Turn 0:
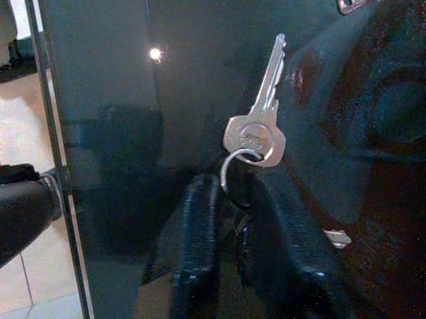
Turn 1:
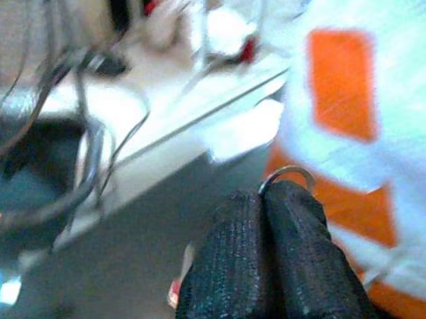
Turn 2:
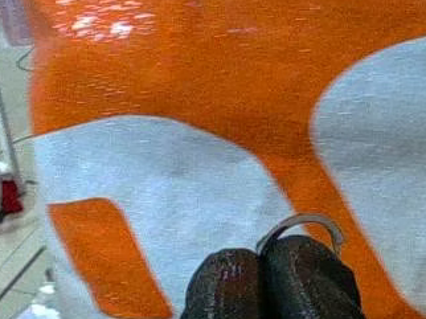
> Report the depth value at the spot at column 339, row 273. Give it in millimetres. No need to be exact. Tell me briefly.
Maybe 85mm.
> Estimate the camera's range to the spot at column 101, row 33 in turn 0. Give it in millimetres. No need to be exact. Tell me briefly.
96mm.
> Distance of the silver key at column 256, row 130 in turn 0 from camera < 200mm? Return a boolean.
true
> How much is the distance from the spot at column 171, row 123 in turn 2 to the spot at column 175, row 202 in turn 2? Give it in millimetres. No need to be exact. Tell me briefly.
approx 30mm
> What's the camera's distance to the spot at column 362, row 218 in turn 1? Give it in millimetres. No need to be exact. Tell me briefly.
Depth: 196mm.
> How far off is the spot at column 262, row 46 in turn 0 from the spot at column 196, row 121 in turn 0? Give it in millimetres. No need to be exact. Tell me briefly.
Approximately 40mm.
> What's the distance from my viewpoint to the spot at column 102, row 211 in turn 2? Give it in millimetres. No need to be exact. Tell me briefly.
Estimated at 218mm.
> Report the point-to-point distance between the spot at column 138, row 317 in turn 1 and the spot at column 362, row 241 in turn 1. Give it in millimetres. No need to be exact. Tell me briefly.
They're about 158mm apart.
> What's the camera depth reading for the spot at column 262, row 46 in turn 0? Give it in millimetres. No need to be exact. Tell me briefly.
Roughly 106mm from the viewpoint.
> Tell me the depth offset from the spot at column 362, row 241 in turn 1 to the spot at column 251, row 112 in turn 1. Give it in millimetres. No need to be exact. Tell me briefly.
Roughly 190mm farther from the camera.
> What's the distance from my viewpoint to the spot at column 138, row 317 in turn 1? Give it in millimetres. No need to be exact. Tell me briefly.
Its depth is about 244mm.
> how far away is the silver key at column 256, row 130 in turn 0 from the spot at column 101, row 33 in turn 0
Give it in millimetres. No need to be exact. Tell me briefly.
About 66mm.
